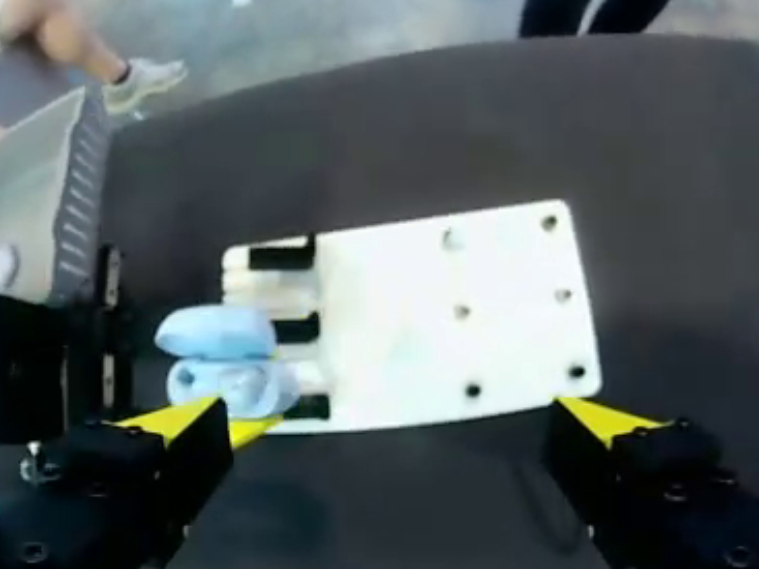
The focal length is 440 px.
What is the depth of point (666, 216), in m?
0.336
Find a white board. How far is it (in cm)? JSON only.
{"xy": [458, 317], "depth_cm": 32.8}
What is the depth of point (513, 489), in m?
0.291
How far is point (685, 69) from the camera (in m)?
0.374
